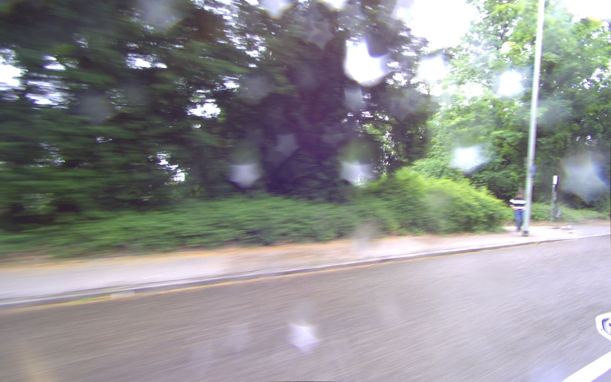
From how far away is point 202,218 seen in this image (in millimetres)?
7569

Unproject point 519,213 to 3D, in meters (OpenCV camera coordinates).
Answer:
(9.09, 0.82, 13.48)

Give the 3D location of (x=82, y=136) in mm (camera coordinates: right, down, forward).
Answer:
(-4299, -1034, 5967)

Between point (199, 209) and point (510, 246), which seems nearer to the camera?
point (199, 209)

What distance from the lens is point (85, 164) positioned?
6.35 m

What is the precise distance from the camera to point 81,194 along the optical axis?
6492 mm

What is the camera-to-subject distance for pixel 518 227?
44.0 ft

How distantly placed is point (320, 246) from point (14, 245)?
634 cm

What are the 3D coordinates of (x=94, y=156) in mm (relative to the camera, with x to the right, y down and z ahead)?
(-4366, -733, 6408)

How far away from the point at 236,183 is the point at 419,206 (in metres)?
6.55

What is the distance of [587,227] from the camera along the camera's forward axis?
14.8 meters

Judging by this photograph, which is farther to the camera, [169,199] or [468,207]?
[468,207]

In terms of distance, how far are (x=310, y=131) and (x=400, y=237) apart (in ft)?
13.9

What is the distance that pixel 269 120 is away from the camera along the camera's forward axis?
10.6 m

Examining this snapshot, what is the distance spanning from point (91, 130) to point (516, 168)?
20.6 metres

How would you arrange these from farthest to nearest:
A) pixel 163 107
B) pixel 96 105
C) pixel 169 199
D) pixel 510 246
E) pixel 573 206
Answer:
pixel 573 206, pixel 510 246, pixel 169 199, pixel 163 107, pixel 96 105

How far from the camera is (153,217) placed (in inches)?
287

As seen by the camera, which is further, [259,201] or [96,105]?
[259,201]

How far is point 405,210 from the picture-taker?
1116 cm

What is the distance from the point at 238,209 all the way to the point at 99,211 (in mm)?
3018

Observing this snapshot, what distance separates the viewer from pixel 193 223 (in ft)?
24.5

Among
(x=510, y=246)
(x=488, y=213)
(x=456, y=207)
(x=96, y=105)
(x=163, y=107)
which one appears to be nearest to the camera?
(x=96, y=105)

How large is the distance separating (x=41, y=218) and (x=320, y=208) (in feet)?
23.3
